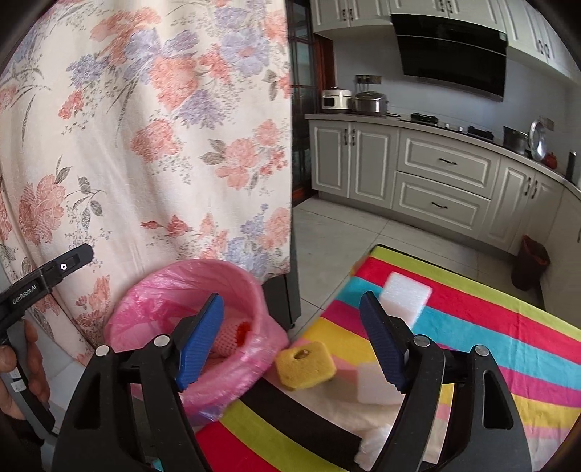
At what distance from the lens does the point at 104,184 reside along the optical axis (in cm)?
25.8

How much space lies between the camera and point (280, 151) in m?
0.532

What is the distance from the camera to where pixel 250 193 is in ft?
1.643

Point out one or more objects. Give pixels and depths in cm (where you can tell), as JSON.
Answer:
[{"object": "white foam block", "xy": [374, 389], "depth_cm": 20.0}, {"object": "striped cloth", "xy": [490, 326]}, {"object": "yellow sponge", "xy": [305, 367], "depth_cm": 23.8}, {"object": "dark bin", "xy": [530, 261]}]

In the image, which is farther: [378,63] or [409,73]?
[378,63]

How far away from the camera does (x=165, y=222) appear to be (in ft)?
1.145

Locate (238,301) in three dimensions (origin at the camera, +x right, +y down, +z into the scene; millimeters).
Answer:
(-94, 109, 378)

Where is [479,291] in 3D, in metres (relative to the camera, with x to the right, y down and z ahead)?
(0.363, 0.100, 0.312)

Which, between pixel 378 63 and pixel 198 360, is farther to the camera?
pixel 378 63

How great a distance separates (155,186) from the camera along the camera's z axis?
30.9 centimetres

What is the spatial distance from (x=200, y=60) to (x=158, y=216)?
29.7 centimetres

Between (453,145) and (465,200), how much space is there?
1.241 feet

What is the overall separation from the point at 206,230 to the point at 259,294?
0.202 m

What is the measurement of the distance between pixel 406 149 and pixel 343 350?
1.478 metres

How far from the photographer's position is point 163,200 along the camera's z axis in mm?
326

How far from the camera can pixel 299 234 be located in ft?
5.431

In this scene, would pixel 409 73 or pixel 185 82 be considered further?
pixel 409 73

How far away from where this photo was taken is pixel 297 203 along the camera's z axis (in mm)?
2063
